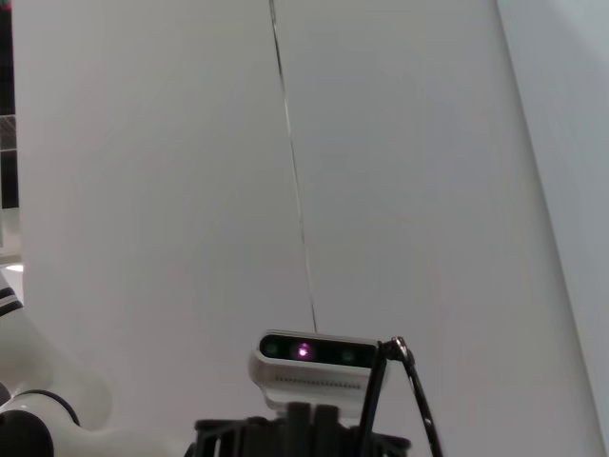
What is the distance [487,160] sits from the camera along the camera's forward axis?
0.919 meters

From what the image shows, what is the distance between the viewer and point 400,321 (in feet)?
2.792

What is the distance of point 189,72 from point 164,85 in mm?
44

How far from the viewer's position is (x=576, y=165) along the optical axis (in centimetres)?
83.6

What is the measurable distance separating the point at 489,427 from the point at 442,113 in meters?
0.479

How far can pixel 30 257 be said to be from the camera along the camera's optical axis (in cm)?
80.5

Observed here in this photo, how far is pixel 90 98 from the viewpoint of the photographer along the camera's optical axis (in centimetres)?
86.4

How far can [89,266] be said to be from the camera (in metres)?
0.812

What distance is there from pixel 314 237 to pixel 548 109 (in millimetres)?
410

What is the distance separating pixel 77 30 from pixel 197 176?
0.292 m

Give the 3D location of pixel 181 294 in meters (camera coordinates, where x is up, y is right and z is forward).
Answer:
(-0.092, -0.184, 0.820)

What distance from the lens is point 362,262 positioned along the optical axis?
0.862 metres

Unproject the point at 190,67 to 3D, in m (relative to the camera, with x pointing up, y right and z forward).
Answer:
(0.251, -0.185, 0.893)

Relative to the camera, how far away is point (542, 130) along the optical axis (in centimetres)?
90.9

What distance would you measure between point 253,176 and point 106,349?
0.320 m

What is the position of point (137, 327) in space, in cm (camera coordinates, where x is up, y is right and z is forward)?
(-13.4, -24.0, 80.3)

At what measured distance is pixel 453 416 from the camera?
2.725ft
